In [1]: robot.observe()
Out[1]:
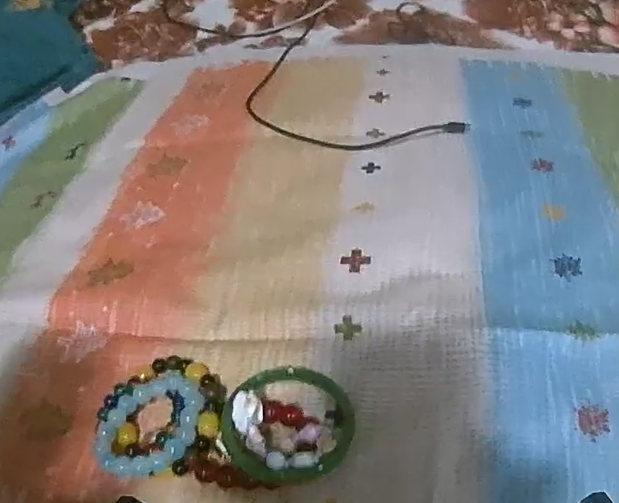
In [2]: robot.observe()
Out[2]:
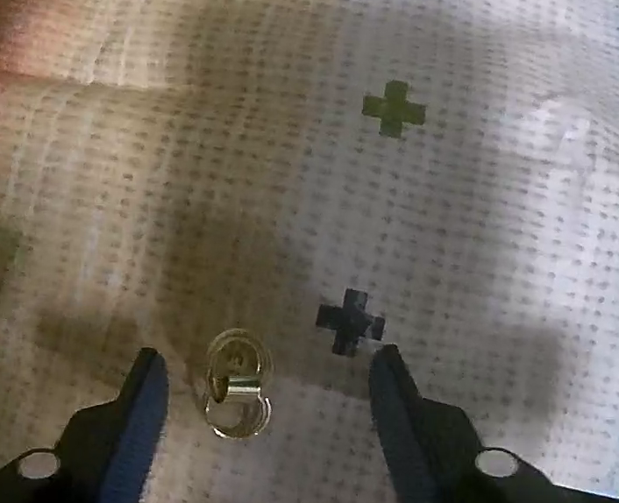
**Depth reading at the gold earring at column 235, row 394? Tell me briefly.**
I'd estimate 12 cm.

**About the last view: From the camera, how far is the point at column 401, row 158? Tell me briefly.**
It's roughly 14 cm from the lens.

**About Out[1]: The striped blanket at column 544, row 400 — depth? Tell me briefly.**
26 cm from the camera.

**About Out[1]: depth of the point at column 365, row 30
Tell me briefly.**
The point at column 365, row 30 sits about 66 cm away.

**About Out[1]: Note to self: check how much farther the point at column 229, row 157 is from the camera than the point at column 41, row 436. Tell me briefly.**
The point at column 229, row 157 sits 18 cm further back.

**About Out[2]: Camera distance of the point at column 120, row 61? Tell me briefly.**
About 14 cm from the camera.

